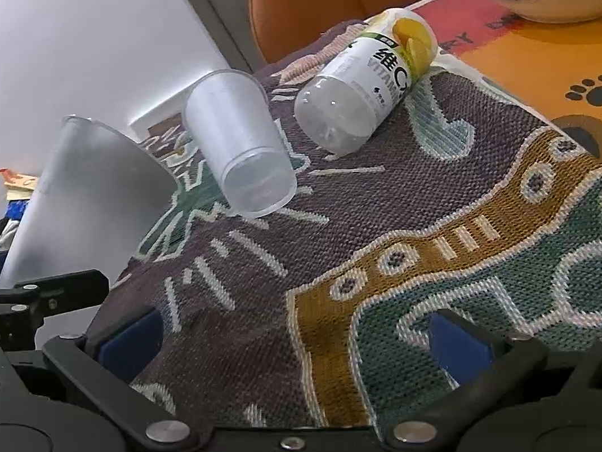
If a bug swapped left and right in a detector, which object would it wrongly call the left one, the frosted cup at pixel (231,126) or the plastic bottle at pixel (366,80)?
The plastic bottle

To nest the frosted cup onto the plastic bottle at pixel (366,80), which horizontal direction must the frosted cup move as the camera sees it: right or left?
Right

